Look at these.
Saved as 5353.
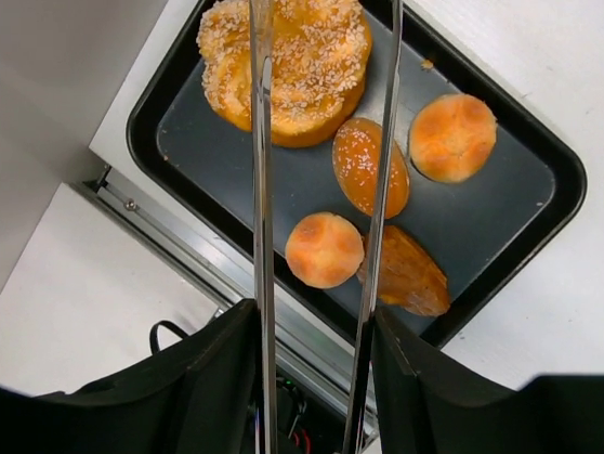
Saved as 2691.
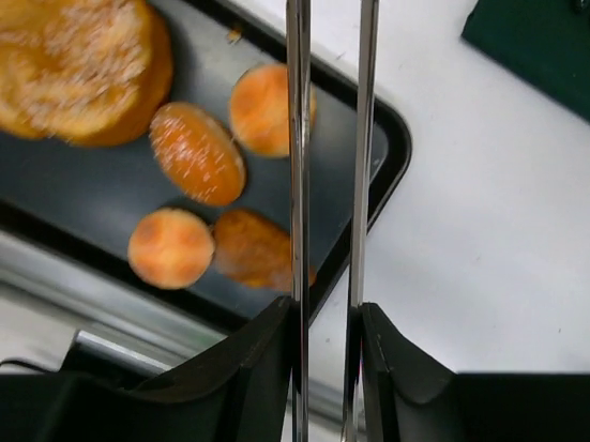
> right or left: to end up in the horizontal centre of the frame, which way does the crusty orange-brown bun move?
right
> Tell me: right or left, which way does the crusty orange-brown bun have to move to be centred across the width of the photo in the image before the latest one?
left
